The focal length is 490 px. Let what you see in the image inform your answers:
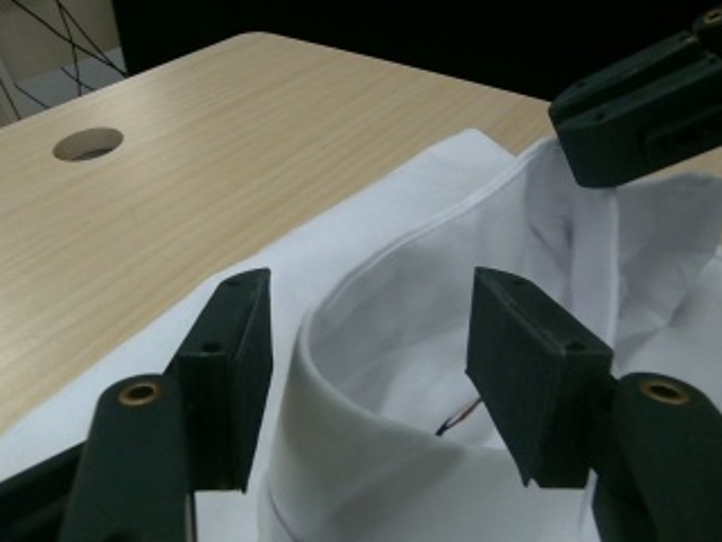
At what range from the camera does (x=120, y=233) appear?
27.1 centimetres

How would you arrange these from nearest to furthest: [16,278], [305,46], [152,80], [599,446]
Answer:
[599,446], [16,278], [152,80], [305,46]

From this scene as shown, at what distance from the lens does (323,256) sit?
0.809 feet

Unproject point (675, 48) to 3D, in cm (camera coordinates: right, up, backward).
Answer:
(9.4, 6.7, -15.1)

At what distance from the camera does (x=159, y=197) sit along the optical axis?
0.974 ft

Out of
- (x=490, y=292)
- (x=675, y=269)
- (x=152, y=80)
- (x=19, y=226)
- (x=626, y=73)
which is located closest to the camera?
(x=490, y=292)

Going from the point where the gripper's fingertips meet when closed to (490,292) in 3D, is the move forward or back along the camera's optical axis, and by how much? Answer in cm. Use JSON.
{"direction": "back", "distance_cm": 2.8}

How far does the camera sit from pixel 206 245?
26.3 centimetres

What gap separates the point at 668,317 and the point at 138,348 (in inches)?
9.08

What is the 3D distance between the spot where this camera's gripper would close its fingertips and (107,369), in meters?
0.14

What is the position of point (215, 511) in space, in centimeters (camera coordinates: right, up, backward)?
(-4.9, -8.1, -16.2)

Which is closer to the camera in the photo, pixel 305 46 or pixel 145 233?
pixel 145 233

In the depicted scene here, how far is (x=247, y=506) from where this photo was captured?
163 mm

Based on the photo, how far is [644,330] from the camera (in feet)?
0.72

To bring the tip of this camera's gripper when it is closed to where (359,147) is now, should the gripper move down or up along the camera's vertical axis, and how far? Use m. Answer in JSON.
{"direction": "up", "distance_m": 0.092}

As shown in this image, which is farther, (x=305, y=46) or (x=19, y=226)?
(x=305, y=46)

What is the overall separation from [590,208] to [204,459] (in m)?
0.16

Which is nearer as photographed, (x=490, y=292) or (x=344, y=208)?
(x=490, y=292)

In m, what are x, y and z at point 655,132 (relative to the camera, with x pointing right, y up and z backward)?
(0.083, 0.039, -0.142)

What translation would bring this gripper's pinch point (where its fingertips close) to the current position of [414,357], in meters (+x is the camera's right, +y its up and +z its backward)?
(0.017, -0.025, -0.073)

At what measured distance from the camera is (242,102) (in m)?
0.39

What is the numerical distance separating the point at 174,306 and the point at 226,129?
0.602 ft

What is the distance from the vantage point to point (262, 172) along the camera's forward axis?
0.32 m

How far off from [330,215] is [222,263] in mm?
63

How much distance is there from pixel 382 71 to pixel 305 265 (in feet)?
0.87

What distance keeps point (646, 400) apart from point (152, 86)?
458mm

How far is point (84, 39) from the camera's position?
54.11 inches
